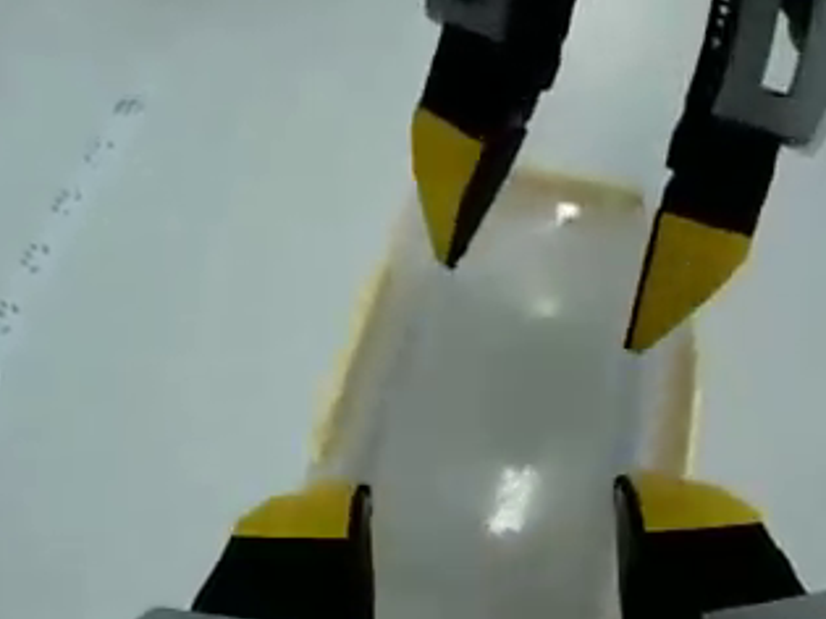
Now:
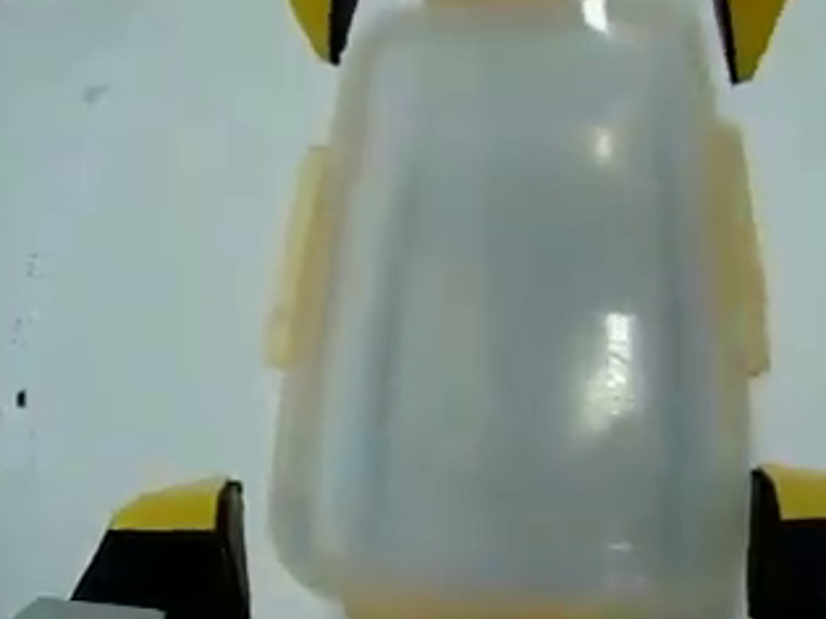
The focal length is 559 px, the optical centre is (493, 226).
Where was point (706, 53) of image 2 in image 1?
hidden
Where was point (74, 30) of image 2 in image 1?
[118, 23]
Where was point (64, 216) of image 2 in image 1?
[76, 215]
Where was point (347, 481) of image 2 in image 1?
hidden
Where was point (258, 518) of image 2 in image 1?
hidden
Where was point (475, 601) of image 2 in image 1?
out of view
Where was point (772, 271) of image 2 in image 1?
[716, 438]
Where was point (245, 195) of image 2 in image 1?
[272, 262]
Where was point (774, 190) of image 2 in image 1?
[733, 372]
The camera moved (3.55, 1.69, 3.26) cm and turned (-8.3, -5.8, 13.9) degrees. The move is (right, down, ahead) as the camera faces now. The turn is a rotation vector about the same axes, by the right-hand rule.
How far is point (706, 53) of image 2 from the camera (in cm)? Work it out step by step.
Match in image 1: hidden, so can't triangulate
Depth ~ 22.9 cm
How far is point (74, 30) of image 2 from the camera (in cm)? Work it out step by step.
Match in image 1: (118, 23)
Lens distortion: too large to triangulate
Depth ~ 36.2 cm
